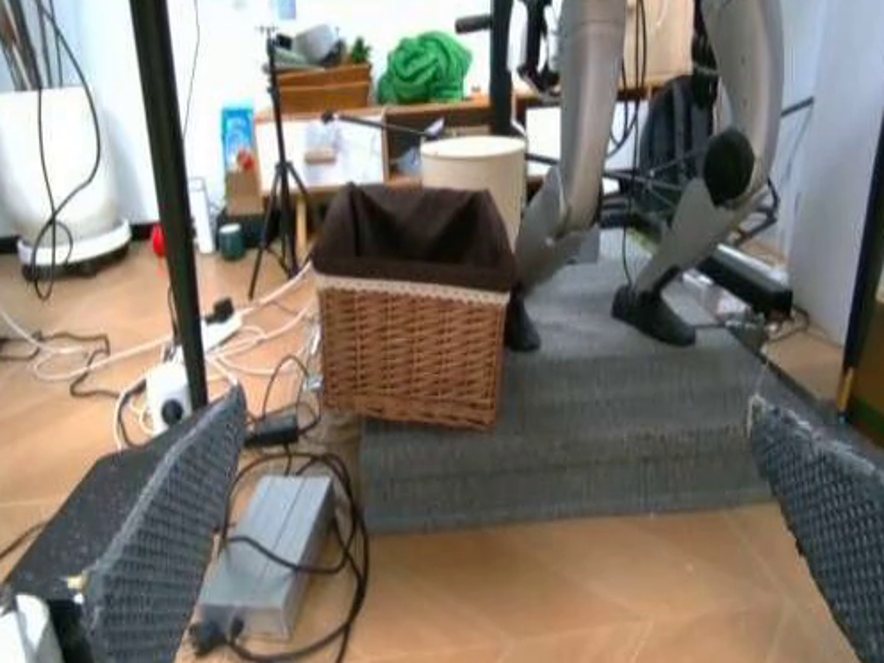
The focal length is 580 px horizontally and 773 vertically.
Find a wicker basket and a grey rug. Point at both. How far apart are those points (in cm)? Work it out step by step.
Wicker basket: at (412, 350), depth ~ 92.5 cm
Grey rug: at (619, 423), depth ~ 97.2 cm
Difference across the image ~ 36.0 cm
Depth difference = 97.2 - 92.5 = 4.7 cm
Distance = sqrt(difference across the image**2 + depth difference**2) = sqrt(36.0**2 + 4.7**2) = 36.3 cm
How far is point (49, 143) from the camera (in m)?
2.004
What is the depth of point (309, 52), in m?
2.128
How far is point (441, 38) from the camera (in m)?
2.199
